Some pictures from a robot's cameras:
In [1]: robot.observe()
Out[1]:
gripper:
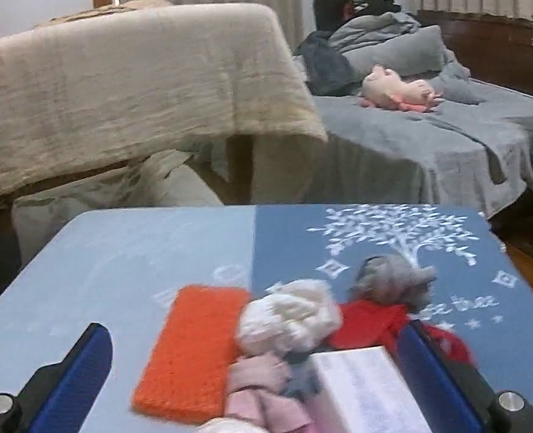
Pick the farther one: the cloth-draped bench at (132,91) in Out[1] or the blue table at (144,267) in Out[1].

The cloth-draped bench, it's more distant.

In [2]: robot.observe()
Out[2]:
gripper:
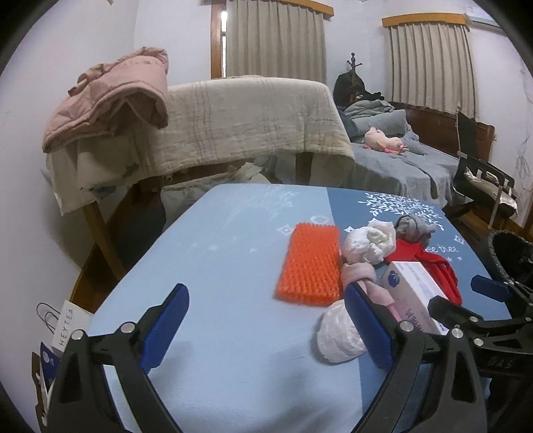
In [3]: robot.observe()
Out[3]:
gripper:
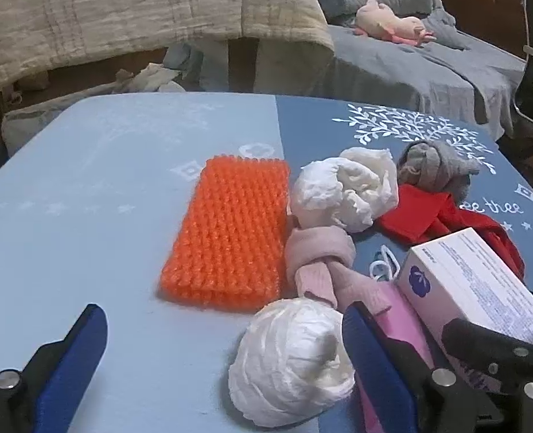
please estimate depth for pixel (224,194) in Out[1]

Somewhere near 180.7 cm.

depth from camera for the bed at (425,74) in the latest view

I'd estimate 86.3 cm.

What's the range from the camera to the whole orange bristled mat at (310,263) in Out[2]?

Roughly 22.7 cm from the viewpoint.

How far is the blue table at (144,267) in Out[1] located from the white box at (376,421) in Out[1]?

Around 28.7 cm, point to point.

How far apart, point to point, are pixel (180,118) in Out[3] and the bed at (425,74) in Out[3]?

Close to 79.8 cm.

